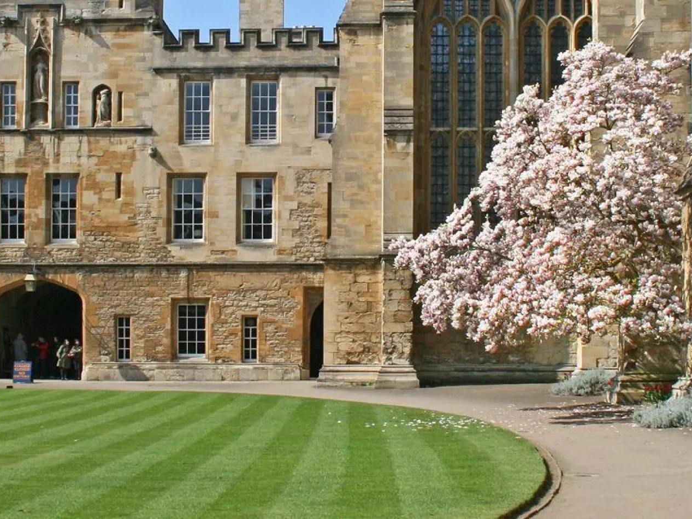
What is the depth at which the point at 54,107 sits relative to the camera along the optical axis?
3509 centimetres

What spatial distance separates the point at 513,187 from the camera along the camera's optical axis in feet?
71.3

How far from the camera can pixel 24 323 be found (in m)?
37.4

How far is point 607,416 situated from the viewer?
19841 millimetres

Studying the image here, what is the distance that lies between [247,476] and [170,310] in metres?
22.4

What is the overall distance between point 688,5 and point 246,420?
10663mm

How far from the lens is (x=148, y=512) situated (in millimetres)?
10330

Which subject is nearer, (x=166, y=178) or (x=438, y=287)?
(x=438, y=287)

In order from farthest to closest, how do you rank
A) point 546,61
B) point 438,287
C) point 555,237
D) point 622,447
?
1. point 546,61
2. point 438,287
3. point 555,237
4. point 622,447

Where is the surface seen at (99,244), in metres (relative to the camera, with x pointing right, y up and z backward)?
(-6.85, 0.42, -34.69)

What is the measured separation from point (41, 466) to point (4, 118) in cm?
2395

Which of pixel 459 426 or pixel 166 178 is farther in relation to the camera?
pixel 166 178

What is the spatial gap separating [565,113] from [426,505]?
38.3 feet

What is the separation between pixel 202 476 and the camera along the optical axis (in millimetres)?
12422

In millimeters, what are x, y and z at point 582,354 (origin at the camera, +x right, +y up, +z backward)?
(5035, -2018, -26882)

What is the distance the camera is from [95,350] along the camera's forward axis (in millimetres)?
34590

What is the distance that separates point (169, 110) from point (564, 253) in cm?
1772

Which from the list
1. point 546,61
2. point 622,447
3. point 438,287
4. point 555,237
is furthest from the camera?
point 546,61

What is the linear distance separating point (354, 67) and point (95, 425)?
48.7ft

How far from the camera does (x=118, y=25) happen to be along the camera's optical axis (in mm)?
35042

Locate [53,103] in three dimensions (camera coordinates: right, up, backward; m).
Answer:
(-8.21, 4.38, -35.09)

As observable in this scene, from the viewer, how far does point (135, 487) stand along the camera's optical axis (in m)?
11.7

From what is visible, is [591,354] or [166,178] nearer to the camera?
[591,354]
